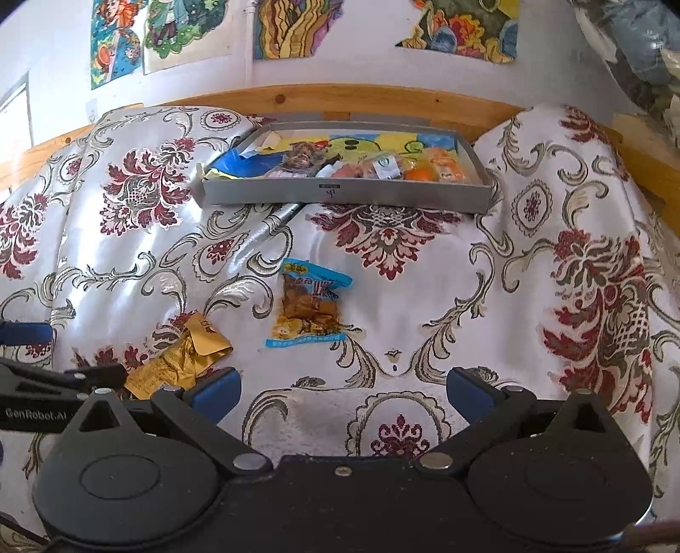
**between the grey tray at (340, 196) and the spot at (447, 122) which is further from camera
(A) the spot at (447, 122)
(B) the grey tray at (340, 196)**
(A) the spot at (447, 122)

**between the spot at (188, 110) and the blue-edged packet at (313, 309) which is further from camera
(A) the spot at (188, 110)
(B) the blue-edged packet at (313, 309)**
(A) the spot at (188, 110)

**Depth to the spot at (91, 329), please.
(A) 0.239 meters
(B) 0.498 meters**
(A) 0.239 meters

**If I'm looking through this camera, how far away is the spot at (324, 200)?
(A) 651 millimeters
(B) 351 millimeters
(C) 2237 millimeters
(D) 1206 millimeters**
(B) 351 millimeters

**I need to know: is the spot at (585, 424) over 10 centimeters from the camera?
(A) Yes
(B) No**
(B) No

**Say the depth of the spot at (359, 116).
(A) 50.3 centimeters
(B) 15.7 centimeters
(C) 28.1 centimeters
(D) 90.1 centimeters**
(A) 50.3 centimeters

